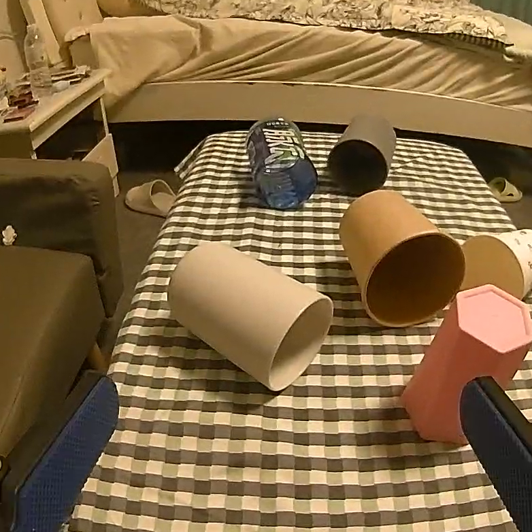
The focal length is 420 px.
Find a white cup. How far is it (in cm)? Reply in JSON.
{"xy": [253, 315], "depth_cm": 24.7}
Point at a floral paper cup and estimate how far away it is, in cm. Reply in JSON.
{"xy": [508, 260], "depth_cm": 30.0}
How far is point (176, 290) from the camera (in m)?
0.277
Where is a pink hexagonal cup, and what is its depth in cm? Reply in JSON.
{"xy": [471, 362], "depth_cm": 20.3}
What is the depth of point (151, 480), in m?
0.218
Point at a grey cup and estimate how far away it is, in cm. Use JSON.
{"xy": [362, 155], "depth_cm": 45.5}
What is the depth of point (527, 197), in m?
1.506
